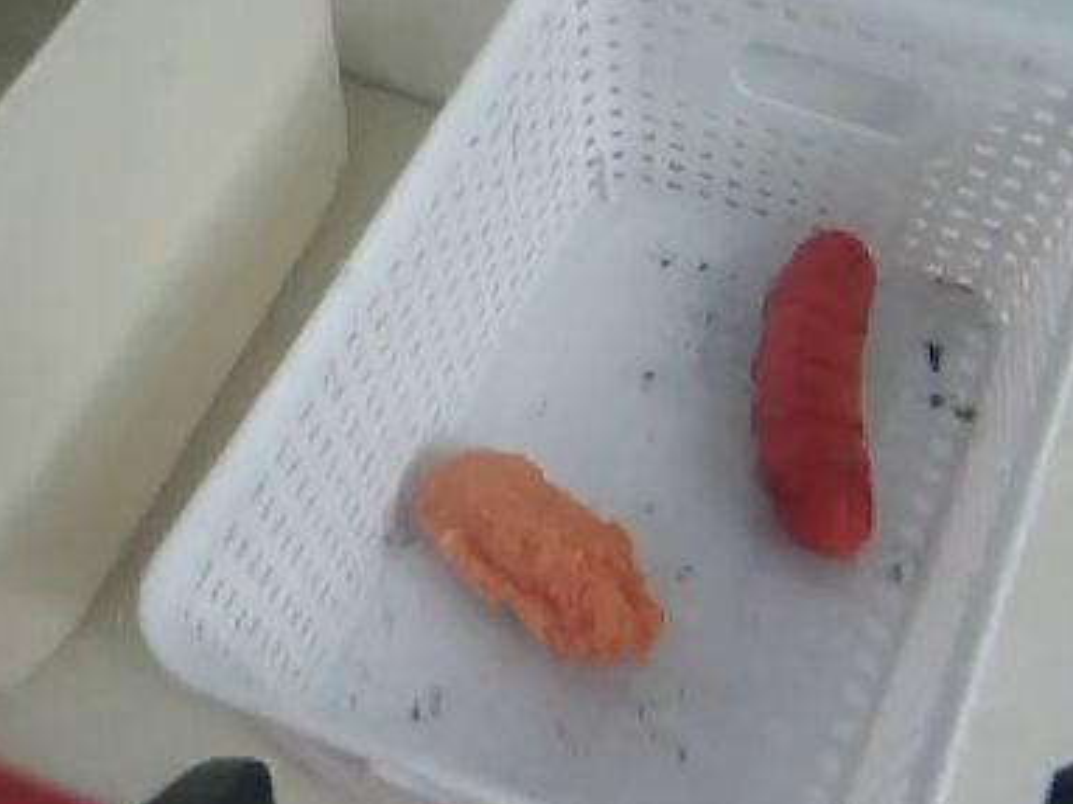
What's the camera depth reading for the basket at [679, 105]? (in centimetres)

roughly 37.2 cm

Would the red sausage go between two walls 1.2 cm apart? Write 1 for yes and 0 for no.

0

